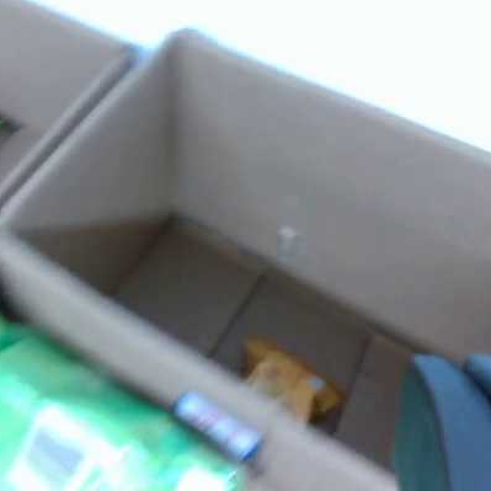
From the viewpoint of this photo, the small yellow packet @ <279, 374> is 0.50 metres away.
